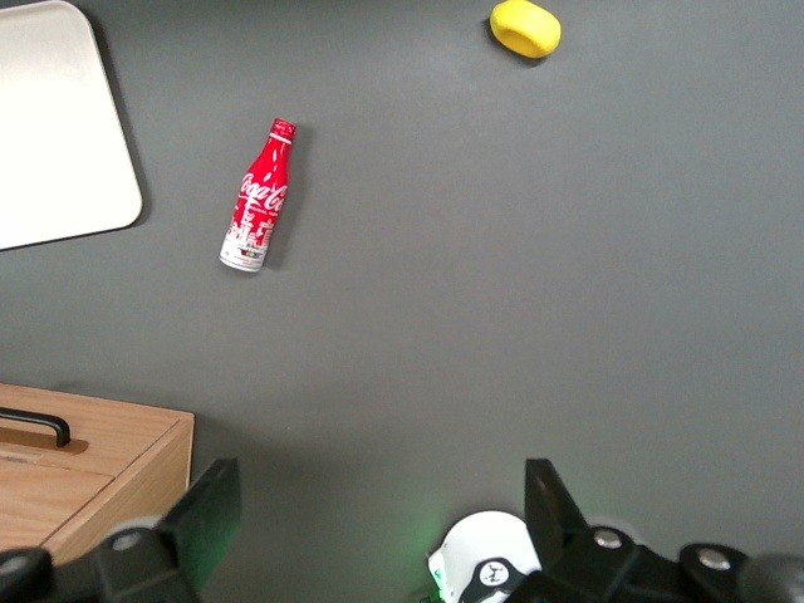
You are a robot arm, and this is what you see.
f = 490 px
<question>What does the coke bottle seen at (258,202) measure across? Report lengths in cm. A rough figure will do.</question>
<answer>It's about 5 cm across.</answer>
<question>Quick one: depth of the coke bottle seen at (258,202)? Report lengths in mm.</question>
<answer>About 578 mm.</answer>
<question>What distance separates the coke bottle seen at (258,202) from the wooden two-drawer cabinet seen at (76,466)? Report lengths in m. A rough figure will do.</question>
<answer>Around 0.36 m, point to point.</answer>
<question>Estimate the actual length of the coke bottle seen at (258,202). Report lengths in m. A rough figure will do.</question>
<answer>My estimate is 0.19 m.</answer>
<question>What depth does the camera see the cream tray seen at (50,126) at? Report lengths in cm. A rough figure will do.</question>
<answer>It's about 61 cm away.</answer>
